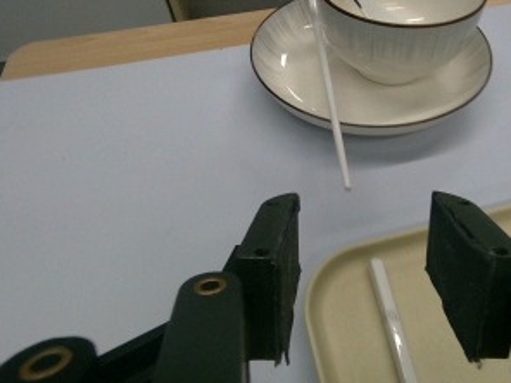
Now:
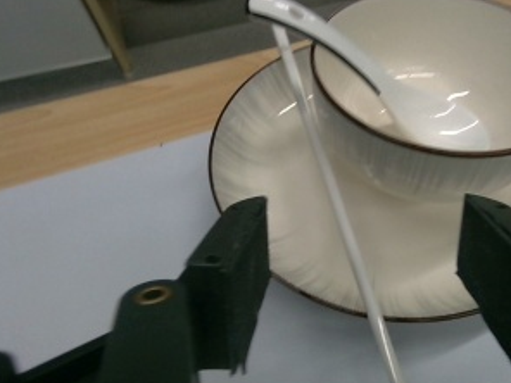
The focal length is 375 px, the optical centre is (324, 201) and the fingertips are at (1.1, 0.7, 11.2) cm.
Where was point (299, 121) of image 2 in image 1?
[313, 36]
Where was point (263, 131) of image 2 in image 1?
[288, 41]
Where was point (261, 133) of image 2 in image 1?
[286, 42]
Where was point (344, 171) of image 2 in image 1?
[338, 64]
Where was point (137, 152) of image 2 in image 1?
[205, 52]
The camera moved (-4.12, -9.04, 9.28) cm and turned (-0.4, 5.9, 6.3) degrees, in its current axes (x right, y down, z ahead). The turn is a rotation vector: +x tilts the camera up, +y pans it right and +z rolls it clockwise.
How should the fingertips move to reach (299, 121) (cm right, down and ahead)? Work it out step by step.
Match in image 1: (313, 36)
Lens distortion: small
Corrected for the turn = (313, 36) rotated by (0.4, -5.9, -6.3) degrees = (256, 35)
Parallax in y = 35 - 121 = -86 px
Pixels from centre = 35 - 201 = -166 px
Depth = (focal length × move down - pixels from centre × move ahead) / parallax = (375 × (-9.04) - (-166) × 9.28) / (-86) = (-3390 - (-1540.48)) / (-86) = -1849.52 / (-86) = 21.5 cm
Right of the camera = (x - centre x) × depth / focal length = (299 - 324) × 21.5 / 375 = -1.4 cm
Down from the camera = (y - centre y) × depth / focal length = (121 - 201) × 21.5 / 375 = -4.6 cm
Offset = (right, down, depth) - fingertips = (-1.4, -4.6, 21.5) - (1.1, 0.7, 11.2) = (-2.5, -5.3, 10.3) cm
If I closed now, would that point be between the fingertips? no
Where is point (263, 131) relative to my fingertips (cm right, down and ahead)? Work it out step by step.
Match in image 1: (288, 41)
Lens distortion: small
Corrected for the turn = (288, 41) rotated by (0.4, -5.9, -6.3) degrees = (230, 42)
Parallax in y = 42 - 131 = -89 px
Pixels from centre = 42 - 201 = -159 px
Depth = (focal length × move down - pixels from centre × move ahead) / parallax = (375 × (-9.04) - (-159) × 9.28) / (-89) = (-3390 - (-1475.52)) / (-89) = -1914.48 / (-89) = 21.5 cm
Right of the camera = (x - centre x) × depth / focal length = (263 - 324) × 21.5 / 375 = -3.5 cm
Down from the camera = (y - centre y) × depth / focal length = (131 - 201) × 21.5 / 375 = -4.0 cm
Offset = (right, down, depth) - fingertips = (-3.5, -4.0, 21.5) - (1.1, 0.7, 11.2) = (-4.6, -4.7, 10.3) cm
If I closed now, would that point be between the fingertips? no
